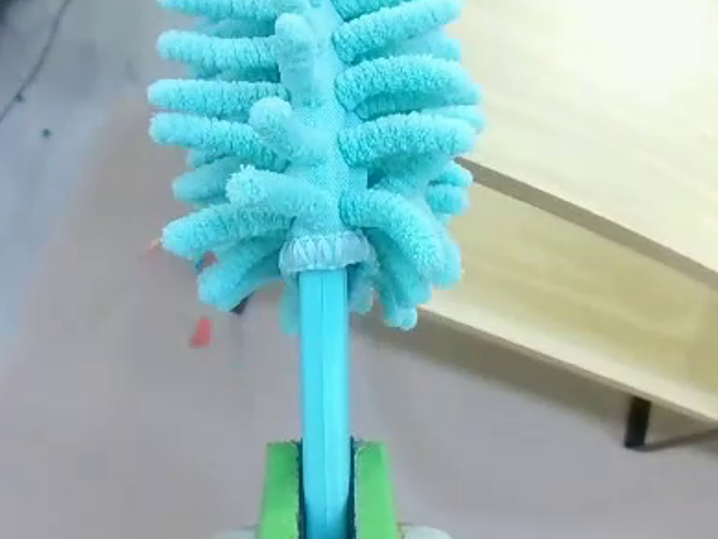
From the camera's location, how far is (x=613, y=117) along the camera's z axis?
29.5 cm

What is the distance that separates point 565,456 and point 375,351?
206mm

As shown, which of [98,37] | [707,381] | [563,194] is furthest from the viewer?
[98,37]

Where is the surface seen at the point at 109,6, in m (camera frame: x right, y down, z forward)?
(-0.655, -0.716, 1.626)

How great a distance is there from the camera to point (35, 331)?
531 millimetres

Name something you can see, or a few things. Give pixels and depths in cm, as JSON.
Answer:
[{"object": "turquoise duster", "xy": [314, 100], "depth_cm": 11.7}]

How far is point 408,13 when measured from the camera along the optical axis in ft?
0.396

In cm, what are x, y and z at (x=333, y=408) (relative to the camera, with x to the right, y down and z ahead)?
(-0.5, 2.6, 12.5)

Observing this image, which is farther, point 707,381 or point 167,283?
point 167,283

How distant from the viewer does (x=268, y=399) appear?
556 mm

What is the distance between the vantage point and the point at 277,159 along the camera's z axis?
117 millimetres

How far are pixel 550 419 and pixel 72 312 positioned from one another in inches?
17.45

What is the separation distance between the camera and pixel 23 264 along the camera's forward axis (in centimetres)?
136.8

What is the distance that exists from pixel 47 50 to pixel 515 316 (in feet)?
5.077

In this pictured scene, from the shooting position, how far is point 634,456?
1.989 feet

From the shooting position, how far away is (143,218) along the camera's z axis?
58.2 cm

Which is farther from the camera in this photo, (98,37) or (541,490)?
(98,37)

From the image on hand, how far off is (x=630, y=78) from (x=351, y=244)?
0.799ft
